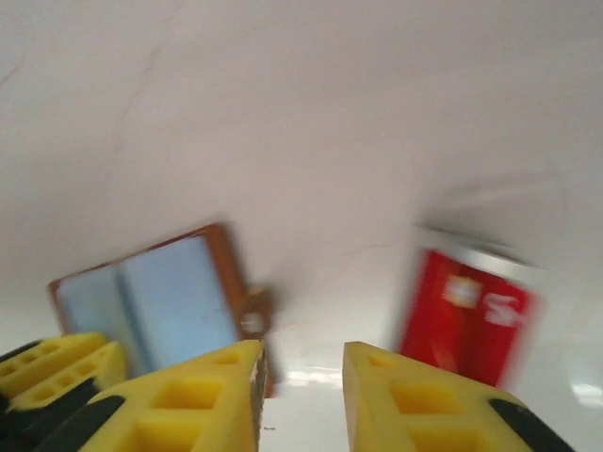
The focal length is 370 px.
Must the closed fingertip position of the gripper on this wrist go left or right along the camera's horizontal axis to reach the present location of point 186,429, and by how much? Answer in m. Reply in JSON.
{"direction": "left", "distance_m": 0.019}

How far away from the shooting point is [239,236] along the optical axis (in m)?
0.214

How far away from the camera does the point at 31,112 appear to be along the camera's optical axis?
0.867 feet

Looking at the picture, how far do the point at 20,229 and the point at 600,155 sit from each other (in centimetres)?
36.6

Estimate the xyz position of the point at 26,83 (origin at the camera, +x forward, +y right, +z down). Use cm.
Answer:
(26.3, -19.6, -10.2)

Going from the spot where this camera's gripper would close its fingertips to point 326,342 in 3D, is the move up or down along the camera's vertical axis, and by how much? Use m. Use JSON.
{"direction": "down", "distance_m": 0.030}

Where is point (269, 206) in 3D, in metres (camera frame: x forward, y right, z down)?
(0.205, -0.016, -0.011)

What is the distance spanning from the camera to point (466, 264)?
5.84 inches

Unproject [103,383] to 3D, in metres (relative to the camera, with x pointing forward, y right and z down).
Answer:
(0.211, -0.113, 0.091)

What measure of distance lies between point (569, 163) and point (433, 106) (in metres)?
0.061

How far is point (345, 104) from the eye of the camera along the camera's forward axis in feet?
0.603

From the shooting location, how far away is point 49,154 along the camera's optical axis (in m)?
0.262

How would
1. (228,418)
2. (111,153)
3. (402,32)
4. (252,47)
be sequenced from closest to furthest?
1. (228,418)
2. (402,32)
3. (252,47)
4. (111,153)

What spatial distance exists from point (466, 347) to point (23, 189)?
314 mm

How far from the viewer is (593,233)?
154 millimetres

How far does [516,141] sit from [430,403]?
13.2 cm

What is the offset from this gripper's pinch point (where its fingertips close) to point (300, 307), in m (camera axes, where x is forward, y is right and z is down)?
(0.112, -0.001, 0.012)

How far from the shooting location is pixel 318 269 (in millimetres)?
199

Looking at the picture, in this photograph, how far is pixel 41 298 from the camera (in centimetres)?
28.3

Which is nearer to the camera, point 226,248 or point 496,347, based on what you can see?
point 496,347

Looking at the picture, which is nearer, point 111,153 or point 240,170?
point 240,170

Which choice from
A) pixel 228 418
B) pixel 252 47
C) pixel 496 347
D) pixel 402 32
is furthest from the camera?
pixel 252 47

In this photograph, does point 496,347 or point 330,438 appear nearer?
point 496,347

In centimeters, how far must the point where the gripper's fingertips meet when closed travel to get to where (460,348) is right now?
8.5

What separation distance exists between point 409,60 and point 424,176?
5.4 cm

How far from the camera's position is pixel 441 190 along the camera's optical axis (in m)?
0.173

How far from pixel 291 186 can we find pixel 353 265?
53 mm
